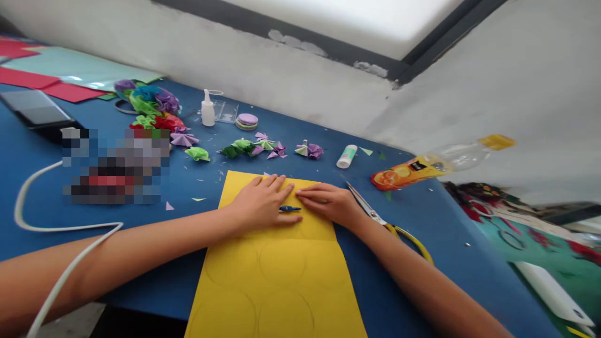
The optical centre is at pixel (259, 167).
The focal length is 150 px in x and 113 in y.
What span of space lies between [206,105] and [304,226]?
377 millimetres

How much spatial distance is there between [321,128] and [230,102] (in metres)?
0.315

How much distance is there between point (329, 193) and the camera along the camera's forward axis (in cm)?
25.0

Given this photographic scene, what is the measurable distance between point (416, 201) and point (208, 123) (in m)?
0.598

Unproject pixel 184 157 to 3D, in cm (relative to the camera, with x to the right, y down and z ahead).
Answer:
(-15.2, -2.8, 30.1)

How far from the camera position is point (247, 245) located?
0.719 feet

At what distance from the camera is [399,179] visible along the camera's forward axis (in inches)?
12.77

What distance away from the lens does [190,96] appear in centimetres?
44.4

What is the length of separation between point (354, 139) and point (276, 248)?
50.3 centimetres

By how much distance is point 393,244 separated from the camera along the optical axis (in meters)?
0.221

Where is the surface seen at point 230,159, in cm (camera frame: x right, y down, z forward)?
(-6.5, -2.6, 32.4)

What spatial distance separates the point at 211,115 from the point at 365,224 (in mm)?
418

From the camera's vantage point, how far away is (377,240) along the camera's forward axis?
0.226 meters

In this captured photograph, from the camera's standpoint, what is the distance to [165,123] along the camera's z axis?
12.11 inches

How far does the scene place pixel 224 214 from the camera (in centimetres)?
19.9

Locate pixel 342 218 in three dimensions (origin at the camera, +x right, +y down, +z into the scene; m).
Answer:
(0.136, 0.108, 0.243)

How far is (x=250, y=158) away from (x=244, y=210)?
0.166 metres

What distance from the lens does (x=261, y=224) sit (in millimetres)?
221
